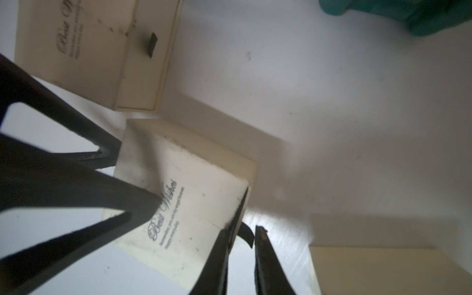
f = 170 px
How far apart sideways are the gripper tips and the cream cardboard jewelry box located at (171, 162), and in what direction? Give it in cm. 3.7 to the left
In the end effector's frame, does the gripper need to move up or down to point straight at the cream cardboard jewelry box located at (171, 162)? up
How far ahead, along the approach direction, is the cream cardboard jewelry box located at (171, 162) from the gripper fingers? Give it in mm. 14
